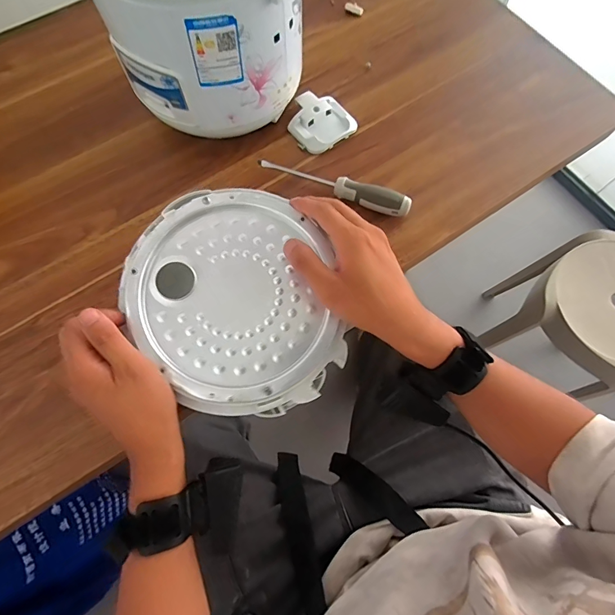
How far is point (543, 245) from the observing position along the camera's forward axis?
131.8 centimetres

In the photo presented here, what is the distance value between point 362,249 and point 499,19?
52.1cm

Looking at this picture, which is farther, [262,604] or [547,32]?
[547,32]

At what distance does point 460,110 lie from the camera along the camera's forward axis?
50.8cm

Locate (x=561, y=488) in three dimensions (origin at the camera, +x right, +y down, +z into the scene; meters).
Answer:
(0.214, 0.153, 0.322)

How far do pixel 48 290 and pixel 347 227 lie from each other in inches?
13.13

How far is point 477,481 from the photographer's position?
1.564ft

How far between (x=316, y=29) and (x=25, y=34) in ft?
1.347

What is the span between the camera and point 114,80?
511mm

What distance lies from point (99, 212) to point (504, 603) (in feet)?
1.695

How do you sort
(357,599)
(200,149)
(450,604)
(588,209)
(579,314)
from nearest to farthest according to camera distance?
(450,604) → (357,599) → (200,149) → (579,314) → (588,209)

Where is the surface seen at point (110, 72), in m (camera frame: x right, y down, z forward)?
(-0.266, -0.316, 0.513)

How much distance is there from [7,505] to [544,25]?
1.942m

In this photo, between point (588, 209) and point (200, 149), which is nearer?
point (200, 149)

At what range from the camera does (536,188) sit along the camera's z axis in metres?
1.287

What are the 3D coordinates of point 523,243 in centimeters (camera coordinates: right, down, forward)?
(76.4, -22.8, 134.5)

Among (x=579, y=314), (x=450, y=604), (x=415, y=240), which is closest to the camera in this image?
(x=450, y=604)

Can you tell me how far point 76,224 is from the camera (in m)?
0.444

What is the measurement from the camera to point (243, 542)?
0.487 m

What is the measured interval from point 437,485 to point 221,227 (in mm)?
397

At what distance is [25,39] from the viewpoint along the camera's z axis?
20.82 inches

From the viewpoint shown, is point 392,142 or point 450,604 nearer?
point 450,604

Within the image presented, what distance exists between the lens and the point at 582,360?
703 millimetres
